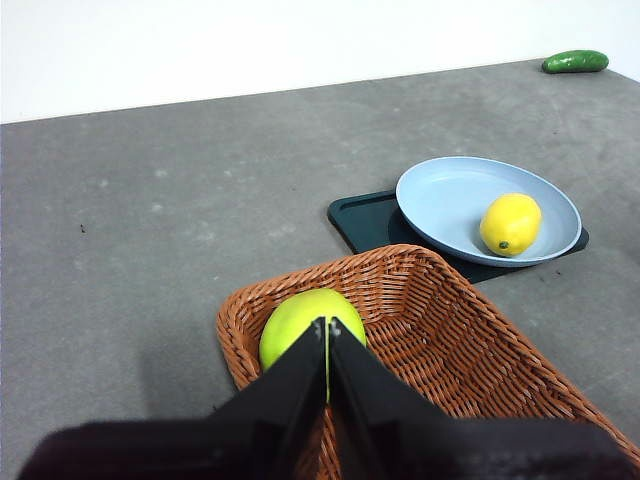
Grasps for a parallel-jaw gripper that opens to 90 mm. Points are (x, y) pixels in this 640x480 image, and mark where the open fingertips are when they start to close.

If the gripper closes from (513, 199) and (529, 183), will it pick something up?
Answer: Yes

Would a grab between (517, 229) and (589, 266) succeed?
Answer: Yes

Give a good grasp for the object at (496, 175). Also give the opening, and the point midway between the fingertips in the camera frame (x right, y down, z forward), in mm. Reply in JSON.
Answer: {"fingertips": [[528, 229], [581, 246]], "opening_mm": 56, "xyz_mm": [255, -3, 513]}

